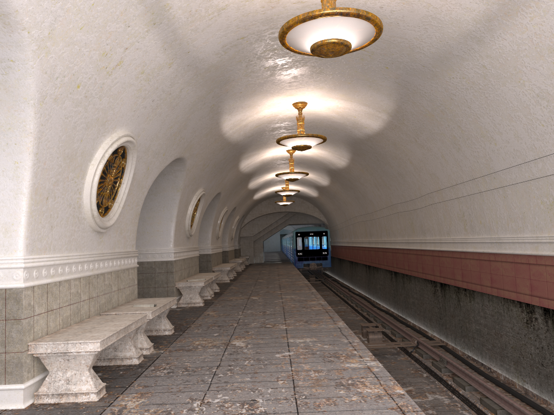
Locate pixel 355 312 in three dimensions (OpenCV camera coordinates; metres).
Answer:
(2.59, 3.46, 15.76)

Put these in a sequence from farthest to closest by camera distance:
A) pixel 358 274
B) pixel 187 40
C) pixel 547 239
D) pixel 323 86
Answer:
pixel 358 274 → pixel 323 86 → pixel 547 239 → pixel 187 40

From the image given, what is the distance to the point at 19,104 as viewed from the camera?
3.72 metres

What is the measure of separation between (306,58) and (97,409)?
17.9 ft

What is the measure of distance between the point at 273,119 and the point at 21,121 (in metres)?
7.03

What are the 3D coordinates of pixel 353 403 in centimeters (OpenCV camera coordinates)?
(59, 152, 371)

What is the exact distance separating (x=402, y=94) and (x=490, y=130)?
5.46 ft

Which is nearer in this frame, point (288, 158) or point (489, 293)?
point (489, 293)

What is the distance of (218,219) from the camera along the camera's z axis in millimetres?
17104

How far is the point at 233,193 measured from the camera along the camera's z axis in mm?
17392

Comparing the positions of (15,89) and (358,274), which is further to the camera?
(358,274)

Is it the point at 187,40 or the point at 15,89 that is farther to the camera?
the point at 187,40

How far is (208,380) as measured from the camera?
451 centimetres

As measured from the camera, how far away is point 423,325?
38.5ft

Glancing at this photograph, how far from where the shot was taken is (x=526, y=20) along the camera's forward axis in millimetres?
4648

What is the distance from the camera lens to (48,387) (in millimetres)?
4033

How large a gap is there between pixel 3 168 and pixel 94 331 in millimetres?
1656

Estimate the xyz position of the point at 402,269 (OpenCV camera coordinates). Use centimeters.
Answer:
(343, 171, 1315)

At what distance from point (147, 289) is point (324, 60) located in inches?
230

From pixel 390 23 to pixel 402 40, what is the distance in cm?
41

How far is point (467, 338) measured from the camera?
29.8ft

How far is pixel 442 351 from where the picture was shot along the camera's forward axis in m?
9.56

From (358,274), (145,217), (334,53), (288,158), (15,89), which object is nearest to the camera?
(15,89)
